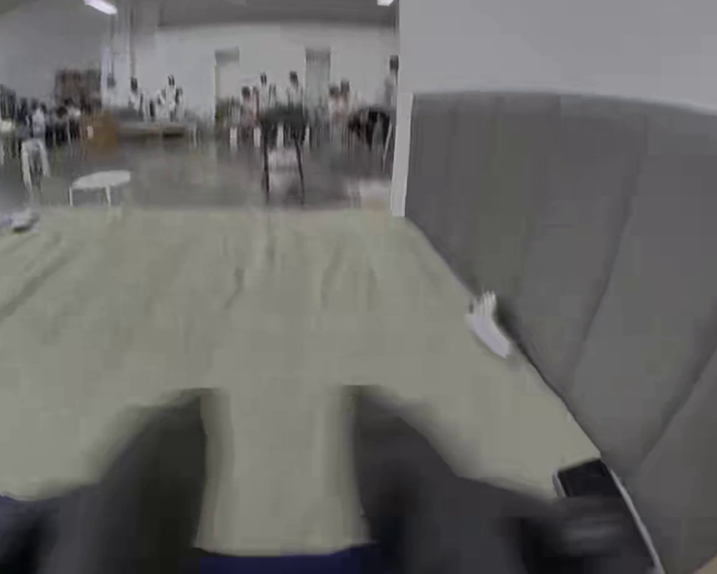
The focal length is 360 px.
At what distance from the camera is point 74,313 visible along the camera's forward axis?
0.467m

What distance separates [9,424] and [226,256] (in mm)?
551

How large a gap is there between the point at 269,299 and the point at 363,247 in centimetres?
32.3

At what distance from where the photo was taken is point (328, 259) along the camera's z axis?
0.784m

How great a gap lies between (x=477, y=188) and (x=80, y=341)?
74.8cm

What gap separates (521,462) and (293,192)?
10.303 ft

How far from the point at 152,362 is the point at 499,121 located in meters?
0.678

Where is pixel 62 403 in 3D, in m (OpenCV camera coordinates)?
(-0.348, 0.160, 0.321)

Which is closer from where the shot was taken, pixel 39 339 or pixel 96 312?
pixel 39 339

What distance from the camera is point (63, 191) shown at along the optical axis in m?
2.764

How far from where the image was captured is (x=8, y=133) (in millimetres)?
2884

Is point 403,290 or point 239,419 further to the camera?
point 403,290

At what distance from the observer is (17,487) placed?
0.208 m

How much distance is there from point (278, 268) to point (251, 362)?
0.285m

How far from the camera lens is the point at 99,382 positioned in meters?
0.366

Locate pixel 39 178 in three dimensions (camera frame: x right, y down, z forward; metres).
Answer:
(-4.175, -1.338, 3.238)

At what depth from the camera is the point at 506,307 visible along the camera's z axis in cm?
59.3

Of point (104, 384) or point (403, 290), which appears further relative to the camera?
point (403, 290)

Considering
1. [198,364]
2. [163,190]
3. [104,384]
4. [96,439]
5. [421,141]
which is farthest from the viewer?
[163,190]

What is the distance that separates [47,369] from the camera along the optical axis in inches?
13.91

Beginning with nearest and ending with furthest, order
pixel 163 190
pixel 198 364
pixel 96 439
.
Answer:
pixel 96 439
pixel 198 364
pixel 163 190

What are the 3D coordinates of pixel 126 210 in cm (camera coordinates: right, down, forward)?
(-73.4, -23.2, 94.8)

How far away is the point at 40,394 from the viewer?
0.316 meters
